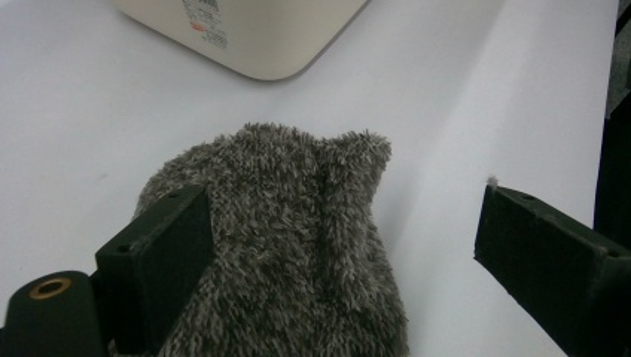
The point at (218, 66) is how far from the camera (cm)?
about 22.4 centimeters

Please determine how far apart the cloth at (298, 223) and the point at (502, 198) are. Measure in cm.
about 8.5 centimeters

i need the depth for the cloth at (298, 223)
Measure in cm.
about 14.4 centimeters

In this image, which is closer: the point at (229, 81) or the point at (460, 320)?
the point at (460, 320)

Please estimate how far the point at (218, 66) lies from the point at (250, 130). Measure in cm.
about 8.8 centimeters

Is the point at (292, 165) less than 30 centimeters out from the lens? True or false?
true

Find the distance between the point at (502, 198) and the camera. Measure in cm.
about 8.2 centimeters

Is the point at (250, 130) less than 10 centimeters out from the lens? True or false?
false

